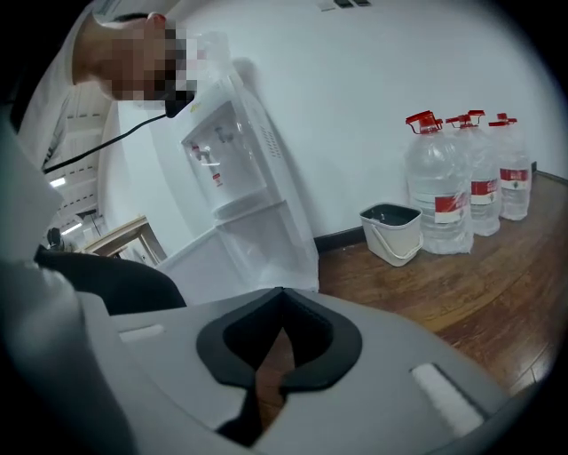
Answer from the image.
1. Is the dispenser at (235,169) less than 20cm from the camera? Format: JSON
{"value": false}
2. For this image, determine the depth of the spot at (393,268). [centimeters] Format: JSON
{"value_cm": 46.1}
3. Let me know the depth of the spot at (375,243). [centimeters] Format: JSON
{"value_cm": 53.2}
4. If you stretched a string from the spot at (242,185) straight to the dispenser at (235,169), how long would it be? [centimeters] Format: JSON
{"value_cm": 5.7}
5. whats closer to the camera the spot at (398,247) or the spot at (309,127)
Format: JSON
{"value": "spot at (398,247)"}
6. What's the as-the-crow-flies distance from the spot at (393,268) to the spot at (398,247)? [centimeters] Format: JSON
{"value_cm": 10.9}
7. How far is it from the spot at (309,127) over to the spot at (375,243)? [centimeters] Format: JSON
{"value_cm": 59.0}
